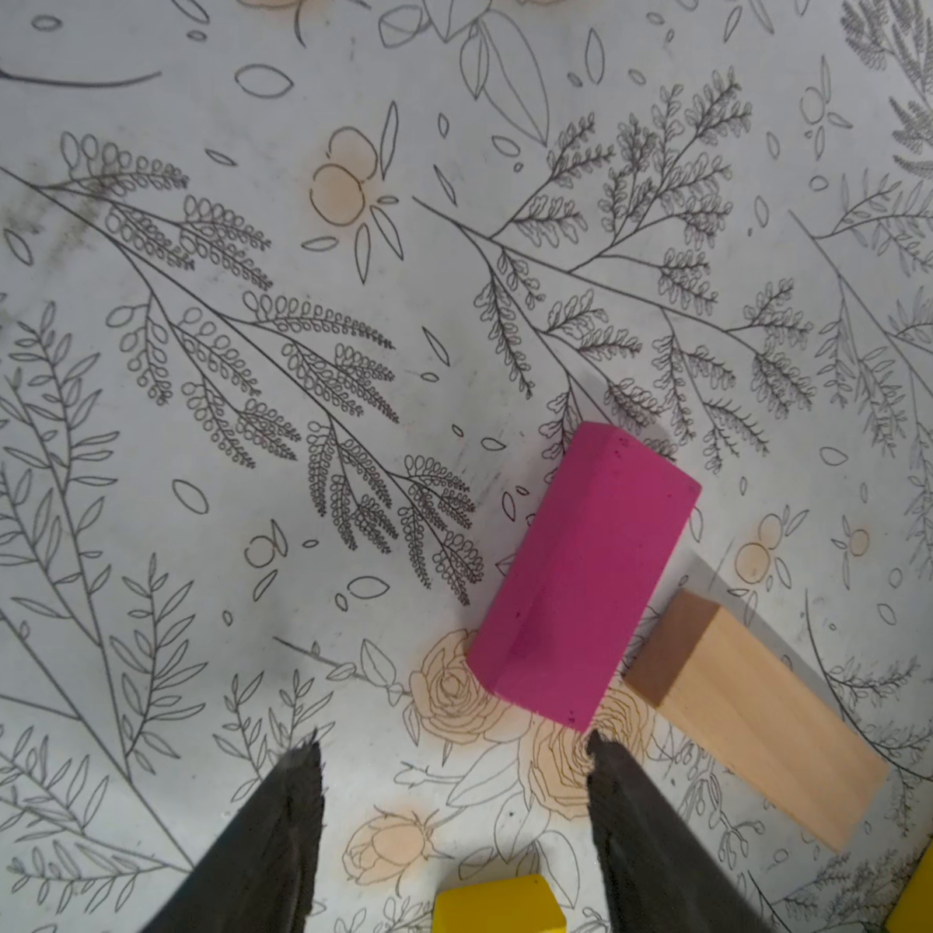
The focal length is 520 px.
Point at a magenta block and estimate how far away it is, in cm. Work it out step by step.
Pixel: (585, 575)
Endpoints: (521, 544), (647, 606)
Span in the image = sqrt((647 - 521)^2 + (606 - 544)^2) = 140 px
Real span ≈ 3.1 cm
Distance = focal length * real span / span in the image = 520 * 3.1 / 140 = 11.5 cm
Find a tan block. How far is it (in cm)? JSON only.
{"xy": [755, 720], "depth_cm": 13.7}
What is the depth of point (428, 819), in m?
0.13
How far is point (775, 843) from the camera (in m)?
0.17
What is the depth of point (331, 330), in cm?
10.5
